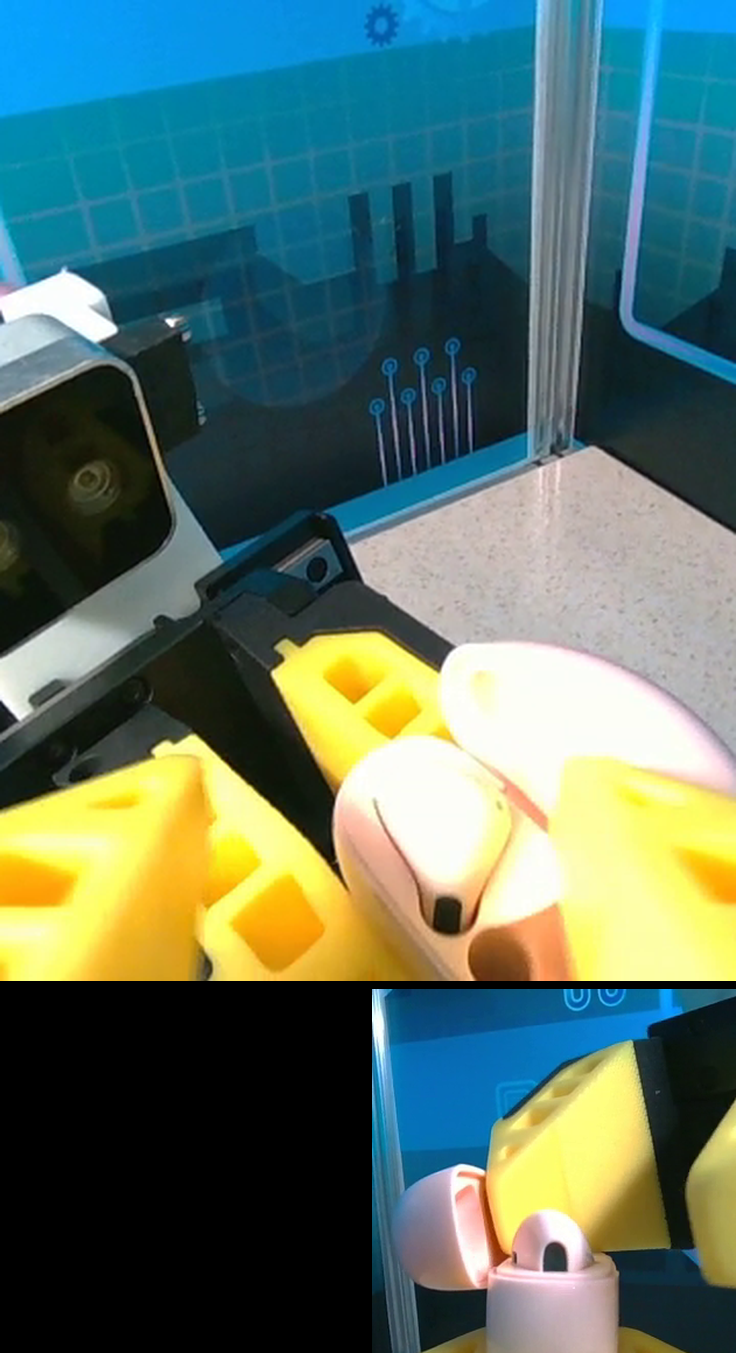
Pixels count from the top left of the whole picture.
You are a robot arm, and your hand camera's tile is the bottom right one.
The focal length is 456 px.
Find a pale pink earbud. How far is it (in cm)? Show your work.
Pixel: (552, 1239)
Opposite edges: (513, 1239), (589, 1242)
Apparent size = √((589 − 513)² + (1242 − 1239)²) = 76 px
Physical size ≈ 1.2 cm
Depth = focal length × physical size / apparent size = 456 × 1.2 / 76 = 7.2 cm
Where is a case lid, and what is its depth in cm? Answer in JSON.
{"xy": [439, 1230], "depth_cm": 7.0}
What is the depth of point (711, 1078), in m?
0.126
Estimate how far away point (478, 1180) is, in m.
0.086
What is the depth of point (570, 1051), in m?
0.716
